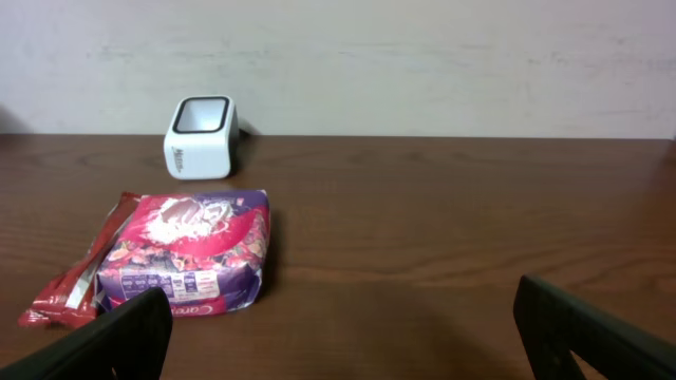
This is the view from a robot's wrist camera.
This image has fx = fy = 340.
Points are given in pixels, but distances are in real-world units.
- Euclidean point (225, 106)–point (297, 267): 28.5 centimeters
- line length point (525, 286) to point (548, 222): 35.7 centimeters
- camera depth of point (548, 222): 39.0 centimeters
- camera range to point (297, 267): 33.5 centimeters
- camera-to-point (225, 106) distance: 49.9 centimeters
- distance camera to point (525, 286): 9.0 centimeters
